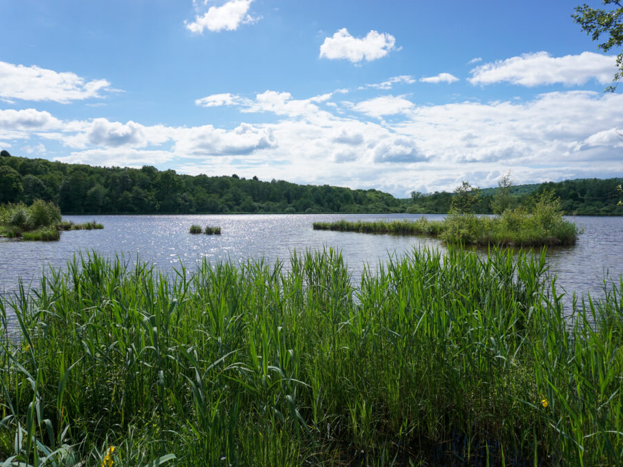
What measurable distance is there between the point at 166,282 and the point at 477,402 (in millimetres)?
3888

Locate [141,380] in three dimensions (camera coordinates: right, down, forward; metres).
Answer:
(-1.68, 1.46, 3.88)

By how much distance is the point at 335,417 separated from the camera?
392 centimetres

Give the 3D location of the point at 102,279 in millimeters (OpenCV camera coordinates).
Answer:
(-3497, 778, 6567)

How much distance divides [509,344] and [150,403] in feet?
14.4

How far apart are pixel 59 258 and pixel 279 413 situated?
22.0 metres

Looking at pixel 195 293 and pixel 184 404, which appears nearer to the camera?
pixel 184 404

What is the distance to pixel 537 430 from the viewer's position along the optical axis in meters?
3.83

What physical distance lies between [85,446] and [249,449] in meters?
1.79

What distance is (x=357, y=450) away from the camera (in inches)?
142

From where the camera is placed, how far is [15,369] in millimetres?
3759

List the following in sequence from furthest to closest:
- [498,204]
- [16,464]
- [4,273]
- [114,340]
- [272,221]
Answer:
[272,221]
[498,204]
[4,273]
[114,340]
[16,464]

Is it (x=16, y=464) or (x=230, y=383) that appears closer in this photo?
(x=16, y=464)

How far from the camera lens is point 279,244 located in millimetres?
29808

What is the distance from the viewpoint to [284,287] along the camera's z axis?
6.03 meters

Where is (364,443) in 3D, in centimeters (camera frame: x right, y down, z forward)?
(49, 196, 360)

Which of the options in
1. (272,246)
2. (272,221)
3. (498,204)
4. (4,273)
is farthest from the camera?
(272,221)

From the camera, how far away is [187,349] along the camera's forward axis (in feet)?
12.3

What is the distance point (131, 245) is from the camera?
29.2 meters

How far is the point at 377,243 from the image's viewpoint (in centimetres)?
3009

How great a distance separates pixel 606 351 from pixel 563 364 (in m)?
0.35

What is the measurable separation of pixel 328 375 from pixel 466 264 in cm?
381

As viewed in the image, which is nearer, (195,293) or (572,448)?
(572,448)
